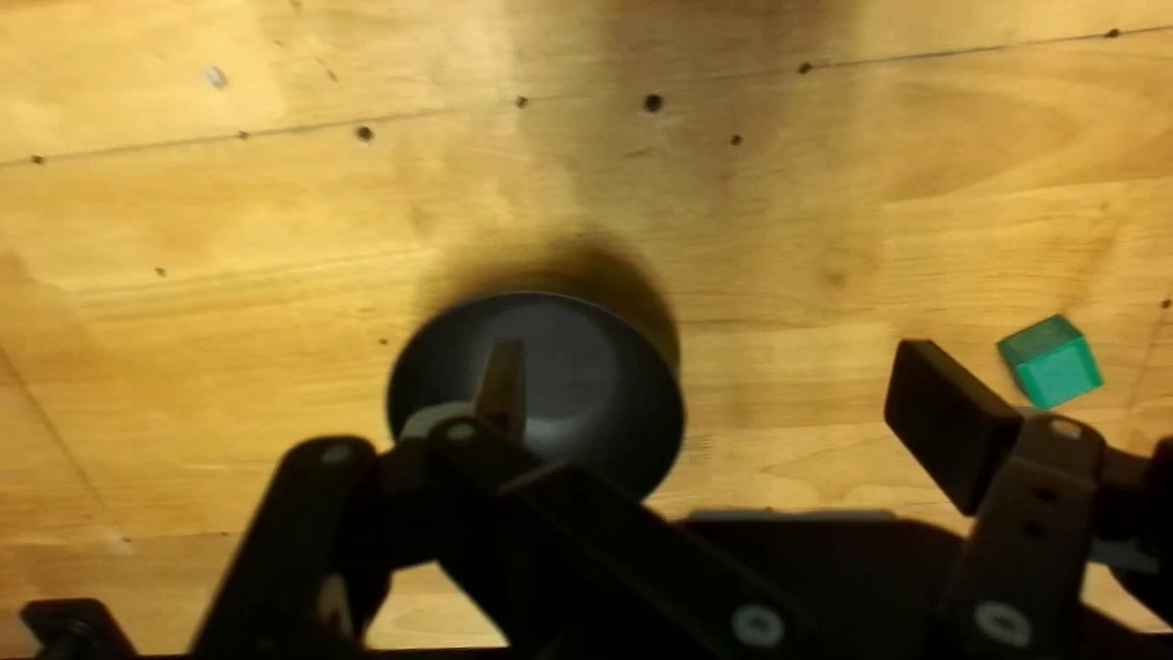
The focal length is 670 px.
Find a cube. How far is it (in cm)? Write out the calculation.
Location: (1050, 361)
Edge pixels: (1032, 324), (1067, 400)
Apparent span = sqrt((1067 - 1032)**2 + (400 - 324)**2) = 84 px
Real span ~ 5.1 cm
Distance from the camera = focal length * real span / apparent span = 670 * 5.1 / 84 = 40.7 cm
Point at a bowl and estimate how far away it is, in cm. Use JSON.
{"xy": [586, 367], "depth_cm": 43.7}
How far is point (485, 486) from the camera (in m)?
0.098
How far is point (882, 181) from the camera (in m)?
0.373
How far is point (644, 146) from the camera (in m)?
0.376
